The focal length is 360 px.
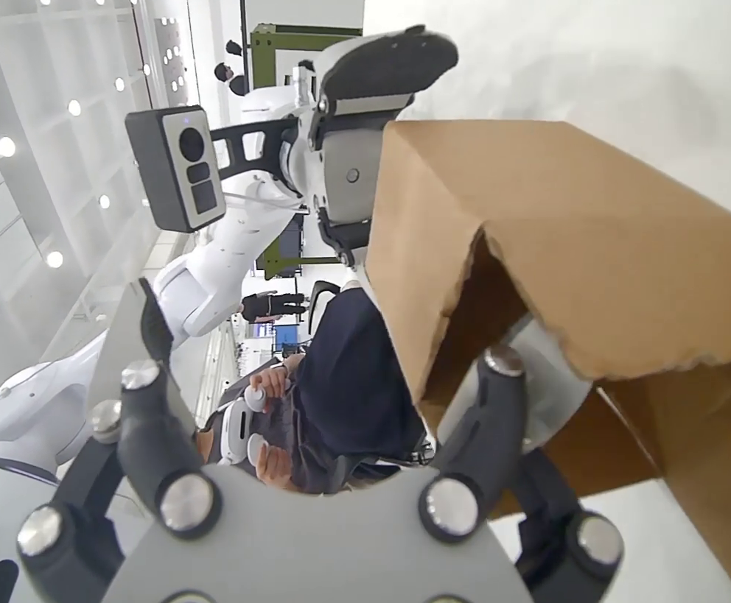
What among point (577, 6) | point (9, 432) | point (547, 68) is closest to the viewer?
point (577, 6)

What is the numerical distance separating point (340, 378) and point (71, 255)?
5855mm

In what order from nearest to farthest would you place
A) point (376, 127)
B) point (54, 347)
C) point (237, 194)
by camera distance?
point (376, 127) < point (237, 194) < point (54, 347)

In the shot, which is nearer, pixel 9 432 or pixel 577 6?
pixel 577 6

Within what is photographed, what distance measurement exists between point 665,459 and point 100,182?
6.92m

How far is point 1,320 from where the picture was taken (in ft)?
12.00

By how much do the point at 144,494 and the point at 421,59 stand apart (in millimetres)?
163

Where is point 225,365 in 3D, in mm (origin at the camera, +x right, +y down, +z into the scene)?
(-2387, 1086, 5820)

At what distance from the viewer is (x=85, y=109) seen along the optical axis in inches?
180.18

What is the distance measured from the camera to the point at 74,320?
465.8 cm

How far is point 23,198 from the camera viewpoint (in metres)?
3.92

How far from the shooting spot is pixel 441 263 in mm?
102

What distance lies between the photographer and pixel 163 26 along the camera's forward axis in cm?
538.8

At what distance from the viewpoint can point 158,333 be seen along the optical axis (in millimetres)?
100

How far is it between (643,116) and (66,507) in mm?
191

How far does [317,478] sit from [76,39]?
269.72 inches

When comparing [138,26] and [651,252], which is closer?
[651,252]

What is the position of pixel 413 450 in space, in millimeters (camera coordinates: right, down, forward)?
(104, 346, 857)

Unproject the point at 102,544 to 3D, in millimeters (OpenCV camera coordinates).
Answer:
(-53, 49, 67)

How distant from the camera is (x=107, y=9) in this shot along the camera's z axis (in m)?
4.67

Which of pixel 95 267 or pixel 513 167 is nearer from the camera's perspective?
pixel 513 167

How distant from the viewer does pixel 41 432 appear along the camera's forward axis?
0.43m

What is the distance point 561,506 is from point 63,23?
7042mm
